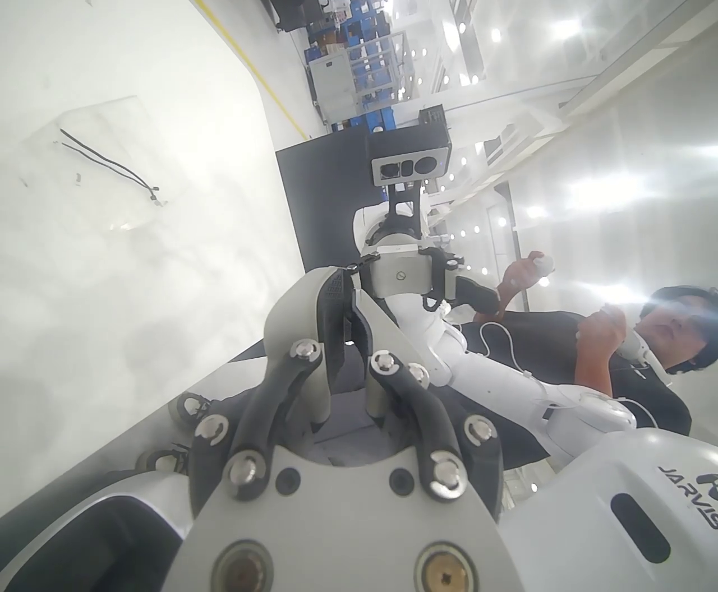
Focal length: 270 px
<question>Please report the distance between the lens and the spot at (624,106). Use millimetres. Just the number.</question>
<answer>3212</answer>
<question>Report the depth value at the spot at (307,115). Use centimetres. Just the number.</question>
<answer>417</answer>
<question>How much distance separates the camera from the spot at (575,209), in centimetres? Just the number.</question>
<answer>421</answer>
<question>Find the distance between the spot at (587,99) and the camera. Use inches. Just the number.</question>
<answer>138</answer>
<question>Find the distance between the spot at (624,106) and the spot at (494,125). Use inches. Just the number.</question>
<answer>82</answer>
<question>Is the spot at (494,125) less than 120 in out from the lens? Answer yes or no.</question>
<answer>No</answer>
